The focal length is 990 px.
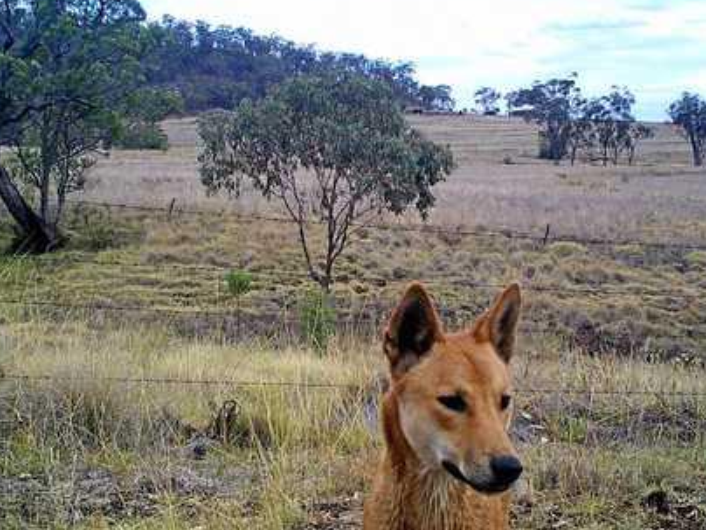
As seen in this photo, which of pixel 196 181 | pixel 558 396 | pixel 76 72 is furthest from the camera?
pixel 196 181

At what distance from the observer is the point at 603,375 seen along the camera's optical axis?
9.02 meters

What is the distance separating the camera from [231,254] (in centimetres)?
2340

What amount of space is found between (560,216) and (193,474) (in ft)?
89.3

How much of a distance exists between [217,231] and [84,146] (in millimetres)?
4110

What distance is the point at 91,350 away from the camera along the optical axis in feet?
27.4

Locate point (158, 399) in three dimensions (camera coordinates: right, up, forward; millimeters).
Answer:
(-1479, -1021, 7539)

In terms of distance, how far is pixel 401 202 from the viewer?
1970cm

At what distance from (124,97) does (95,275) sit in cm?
640

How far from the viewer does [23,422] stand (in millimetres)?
7004

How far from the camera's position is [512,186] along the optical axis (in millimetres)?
44124

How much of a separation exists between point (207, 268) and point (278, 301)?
3.71 metres

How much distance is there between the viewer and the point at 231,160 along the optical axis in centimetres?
2007

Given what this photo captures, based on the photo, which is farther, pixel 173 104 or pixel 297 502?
pixel 173 104

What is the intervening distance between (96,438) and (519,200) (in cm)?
3084

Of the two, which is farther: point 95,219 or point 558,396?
point 95,219

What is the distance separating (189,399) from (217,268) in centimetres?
1390

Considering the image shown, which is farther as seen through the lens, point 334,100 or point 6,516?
point 334,100

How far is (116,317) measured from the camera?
14175 millimetres

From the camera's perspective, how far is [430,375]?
4.03m

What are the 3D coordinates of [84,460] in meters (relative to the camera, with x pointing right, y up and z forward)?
(-1.80, -1.31, 6.66)

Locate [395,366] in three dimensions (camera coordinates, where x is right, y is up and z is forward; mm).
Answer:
(182, -432, 4240)

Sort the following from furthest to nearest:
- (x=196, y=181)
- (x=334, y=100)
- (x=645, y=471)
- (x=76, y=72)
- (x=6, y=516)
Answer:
(x=196, y=181) → (x=76, y=72) → (x=334, y=100) → (x=645, y=471) → (x=6, y=516)
